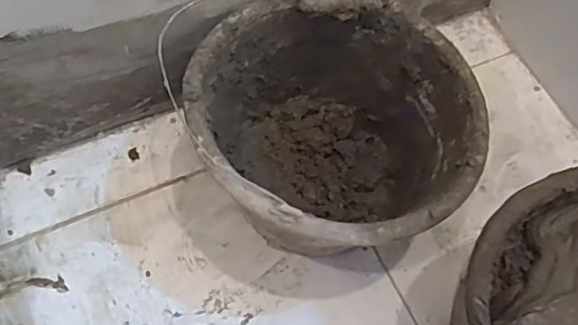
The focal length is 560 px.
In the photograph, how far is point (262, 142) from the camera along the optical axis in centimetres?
70.1

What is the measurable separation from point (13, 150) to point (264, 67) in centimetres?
31.2

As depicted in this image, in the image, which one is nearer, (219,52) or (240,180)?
(240,180)

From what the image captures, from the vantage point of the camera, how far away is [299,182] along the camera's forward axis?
0.69 m

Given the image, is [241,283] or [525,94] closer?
[241,283]

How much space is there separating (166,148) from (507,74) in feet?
1.63

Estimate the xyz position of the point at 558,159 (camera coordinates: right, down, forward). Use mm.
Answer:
(360, -4, 769)

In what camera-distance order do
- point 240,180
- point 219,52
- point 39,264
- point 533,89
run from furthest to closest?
point 533,89 → point 39,264 → point 219,52 → point 240,180

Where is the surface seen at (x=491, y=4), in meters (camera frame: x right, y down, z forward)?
(0.301, -0.236, 0.852)

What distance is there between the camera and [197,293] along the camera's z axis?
63.1cm

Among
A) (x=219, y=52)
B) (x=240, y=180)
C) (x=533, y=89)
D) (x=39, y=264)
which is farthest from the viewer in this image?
(x=533, y=89)

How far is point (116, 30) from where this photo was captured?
56.0 centimetres

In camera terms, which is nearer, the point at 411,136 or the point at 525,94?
the point at 411,136

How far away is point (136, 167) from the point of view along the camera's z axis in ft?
2.27

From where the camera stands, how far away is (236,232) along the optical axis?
2.172ft

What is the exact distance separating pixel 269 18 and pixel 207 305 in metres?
0.32

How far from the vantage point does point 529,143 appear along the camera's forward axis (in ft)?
2.58

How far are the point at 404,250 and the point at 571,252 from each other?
0.23 metres

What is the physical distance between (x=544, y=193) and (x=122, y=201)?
0.46 meters

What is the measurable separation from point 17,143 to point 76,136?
71 mm

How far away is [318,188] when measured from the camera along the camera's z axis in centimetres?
69.0

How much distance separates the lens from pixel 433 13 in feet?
2.66

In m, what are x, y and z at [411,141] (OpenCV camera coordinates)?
(0.142, -0.025, 0.662)
